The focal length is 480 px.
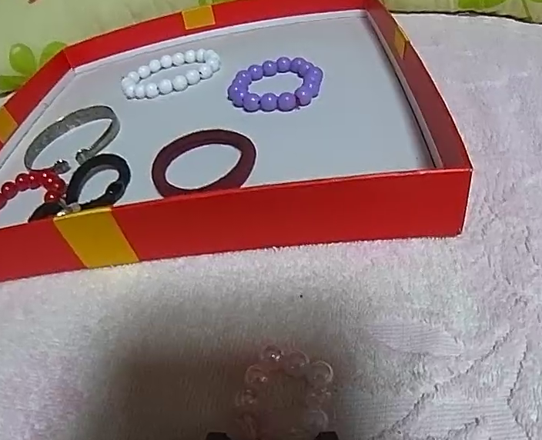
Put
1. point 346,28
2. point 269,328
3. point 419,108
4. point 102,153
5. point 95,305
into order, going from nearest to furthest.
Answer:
point 269,328
point 95,305
point 419,108
point 102,153
point 346,28

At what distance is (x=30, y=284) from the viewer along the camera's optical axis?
0.611 ft

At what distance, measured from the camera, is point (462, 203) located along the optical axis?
156 mm

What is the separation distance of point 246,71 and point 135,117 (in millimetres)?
71

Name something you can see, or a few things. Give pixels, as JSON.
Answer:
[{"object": "clear bead bracelet", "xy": [285, 397]}]

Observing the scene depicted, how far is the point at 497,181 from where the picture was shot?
19.2 centimetres

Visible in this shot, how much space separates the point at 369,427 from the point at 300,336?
37 mm

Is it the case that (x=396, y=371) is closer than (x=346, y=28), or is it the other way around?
(x=396, y=371)

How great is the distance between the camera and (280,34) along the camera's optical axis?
0.341 metres

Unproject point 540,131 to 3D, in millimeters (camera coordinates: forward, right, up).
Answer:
(220, 141, 54)

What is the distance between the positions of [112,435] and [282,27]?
1.046ft

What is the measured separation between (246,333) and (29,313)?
3.72 inches

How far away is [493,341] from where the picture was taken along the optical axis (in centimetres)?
13.2

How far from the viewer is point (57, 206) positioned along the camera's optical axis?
0.211 m

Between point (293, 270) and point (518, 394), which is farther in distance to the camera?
point (293, 270)

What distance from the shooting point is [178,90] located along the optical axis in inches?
11.33

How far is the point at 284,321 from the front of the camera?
5.88 inches

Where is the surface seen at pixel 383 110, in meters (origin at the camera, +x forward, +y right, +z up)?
(0.235, 0.057, 0.058)
